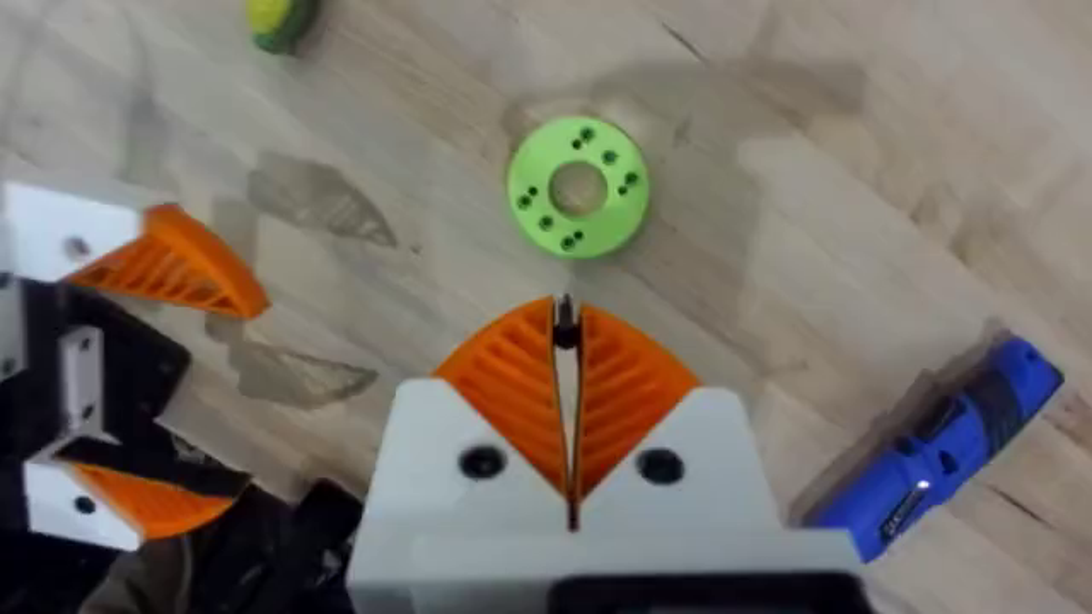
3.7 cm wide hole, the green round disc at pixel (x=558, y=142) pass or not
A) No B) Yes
A
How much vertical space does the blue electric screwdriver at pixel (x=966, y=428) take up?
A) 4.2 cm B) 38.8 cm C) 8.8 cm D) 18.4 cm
A
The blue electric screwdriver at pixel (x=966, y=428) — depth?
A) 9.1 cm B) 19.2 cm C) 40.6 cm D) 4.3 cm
C
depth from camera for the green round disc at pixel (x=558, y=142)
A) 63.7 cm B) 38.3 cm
B
